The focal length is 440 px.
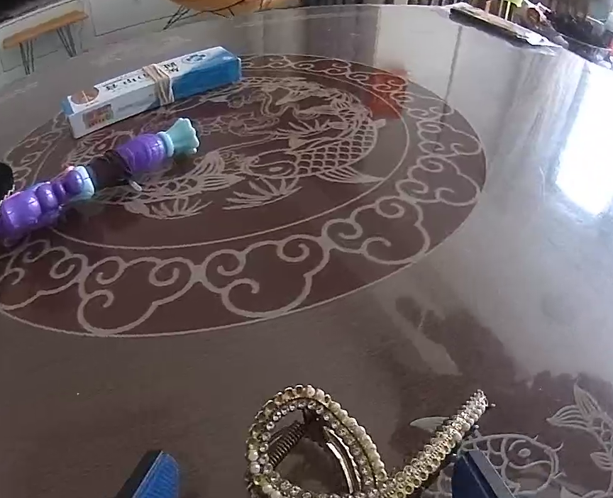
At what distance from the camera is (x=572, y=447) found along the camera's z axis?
0.420ft

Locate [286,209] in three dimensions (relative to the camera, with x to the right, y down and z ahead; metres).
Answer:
(-0.010, -0.020, 0.221)

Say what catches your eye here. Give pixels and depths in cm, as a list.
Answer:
- brown patterned table (570,291): 18.7 cm
- gold hair clip (357,482): 10.9 cm

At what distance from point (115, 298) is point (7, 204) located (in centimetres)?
8.0

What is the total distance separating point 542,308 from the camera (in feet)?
0.585

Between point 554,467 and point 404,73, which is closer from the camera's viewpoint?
point 554,467

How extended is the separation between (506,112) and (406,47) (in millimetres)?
174

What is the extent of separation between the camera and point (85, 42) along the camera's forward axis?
2.220 metres

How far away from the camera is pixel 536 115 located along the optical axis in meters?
0.349

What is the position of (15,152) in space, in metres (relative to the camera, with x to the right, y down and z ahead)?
(-0.231, -0.091, 0.293)

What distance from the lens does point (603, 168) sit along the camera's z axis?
0.291 metres

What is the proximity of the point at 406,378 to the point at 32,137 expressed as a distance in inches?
13.43

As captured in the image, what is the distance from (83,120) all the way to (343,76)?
0.712 ft

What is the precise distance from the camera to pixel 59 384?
0.145m

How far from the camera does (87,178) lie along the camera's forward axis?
0.205m

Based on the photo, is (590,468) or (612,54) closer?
(590,468)

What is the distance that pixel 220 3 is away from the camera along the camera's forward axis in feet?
5.640

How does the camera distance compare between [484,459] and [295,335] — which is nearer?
[484,459]
